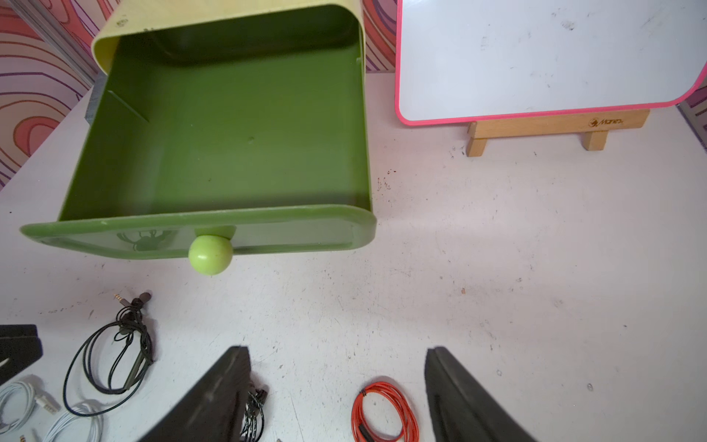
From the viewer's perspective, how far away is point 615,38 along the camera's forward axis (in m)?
0.278

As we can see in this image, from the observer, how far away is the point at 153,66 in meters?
0.218

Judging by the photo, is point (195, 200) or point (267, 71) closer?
point (195, 200)

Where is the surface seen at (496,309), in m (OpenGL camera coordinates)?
(0.171, -0.091, -0.272)

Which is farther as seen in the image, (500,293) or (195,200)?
(500,293)

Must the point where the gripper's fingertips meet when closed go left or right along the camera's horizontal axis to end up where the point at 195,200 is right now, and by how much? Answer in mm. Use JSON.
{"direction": "left", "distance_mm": 115}

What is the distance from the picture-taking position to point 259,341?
11.27 inches

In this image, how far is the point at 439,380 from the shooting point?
8.3 centimetres

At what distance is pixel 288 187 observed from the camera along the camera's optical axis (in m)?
0.186

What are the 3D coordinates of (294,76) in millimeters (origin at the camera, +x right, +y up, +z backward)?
(-40, 115, -213)

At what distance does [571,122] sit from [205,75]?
1.394ft

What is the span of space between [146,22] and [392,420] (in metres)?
0.368

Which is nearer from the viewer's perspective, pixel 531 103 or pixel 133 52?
pixel 133 52

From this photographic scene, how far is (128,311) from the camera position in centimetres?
32.1

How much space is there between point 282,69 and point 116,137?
0.139m

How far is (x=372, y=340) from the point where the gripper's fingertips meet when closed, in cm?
19.5

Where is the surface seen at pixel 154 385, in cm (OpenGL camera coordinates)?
(-21.1, -17.4, -27.9)

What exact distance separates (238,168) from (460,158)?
12.33 inches

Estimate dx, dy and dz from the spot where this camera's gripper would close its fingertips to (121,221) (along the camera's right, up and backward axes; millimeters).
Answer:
(-125, 50, -45)

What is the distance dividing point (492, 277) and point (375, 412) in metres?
0.188

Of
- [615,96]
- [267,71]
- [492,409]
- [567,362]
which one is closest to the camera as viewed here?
[492,409]

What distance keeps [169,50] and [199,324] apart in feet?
0.904

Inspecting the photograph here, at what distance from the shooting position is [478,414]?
0.205ft

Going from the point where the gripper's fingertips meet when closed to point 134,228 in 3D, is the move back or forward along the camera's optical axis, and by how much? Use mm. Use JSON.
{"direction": "forward", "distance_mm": 45}

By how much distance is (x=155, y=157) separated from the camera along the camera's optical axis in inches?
8.13

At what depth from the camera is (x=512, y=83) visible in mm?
305

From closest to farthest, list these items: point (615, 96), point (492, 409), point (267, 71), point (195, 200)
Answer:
1. point (492, 409)
2. point (195, 200)
3. point (267, 71)
4. point (615, 96)
